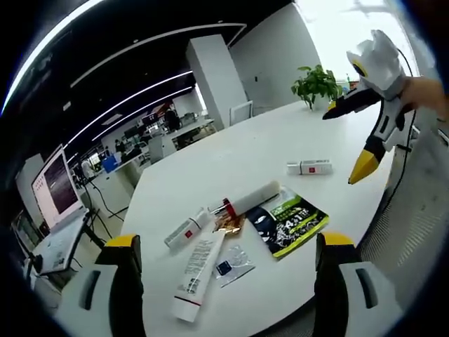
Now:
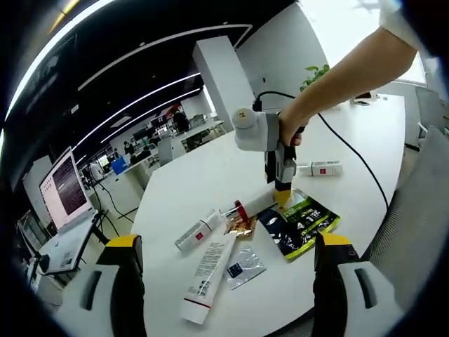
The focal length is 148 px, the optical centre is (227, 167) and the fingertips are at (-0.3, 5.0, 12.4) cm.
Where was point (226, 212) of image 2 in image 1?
[215, 210]
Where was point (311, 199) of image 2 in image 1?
[299, 197]
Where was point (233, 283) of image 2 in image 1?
[222, 281]
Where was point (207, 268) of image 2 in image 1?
[196, 266]
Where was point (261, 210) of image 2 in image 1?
[249, 208]
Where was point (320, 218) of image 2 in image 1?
[309, 217]
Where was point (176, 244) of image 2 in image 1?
[165, 242]
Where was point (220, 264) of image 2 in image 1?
[209, 262]
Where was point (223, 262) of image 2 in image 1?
[212, 260]
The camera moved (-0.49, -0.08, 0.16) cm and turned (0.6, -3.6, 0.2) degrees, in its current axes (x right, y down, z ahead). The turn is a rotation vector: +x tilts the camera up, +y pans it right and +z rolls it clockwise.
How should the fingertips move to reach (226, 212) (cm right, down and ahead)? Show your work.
Match in image 1: (215, 210)
Lens distortion: small
With the camera's turn undone = (215, 210) rotated by (-0.6, 3.6, -0.2) degrees = (224, 212)
Parallax in x = 224 − 226 = -2 px, too small to triangulate
Depth by eye ≈ 30.5 cm
Right of the camera ≈ -0.2 cm
Down from the camera ≈ 9.5 cm
From the fingertips = (right, down, depth) − fingertips = (-0.2, 9.5, 30.5) − (-0.3, 5.0, 12.4) = (0.1, 4.5, 18.1) cm
Is that point where the fingertips would close? no
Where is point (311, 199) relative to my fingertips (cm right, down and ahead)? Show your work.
Match in image 1: (299, 197)
Lens distortion: too large to triangulate
Depth by eye ≈ 26.8 cm
Right of the camera ≈ 17.3 cm
Down from the camera ≈ 6.5 cm
From the fingertips = (right, down, depth) − fingertips = (17.3, 6.5, 26.8) − (-0.3, 5.0, 12.4) = (17.6, 1.5, 14.4) cm
Is that point where the fingertips would close? no
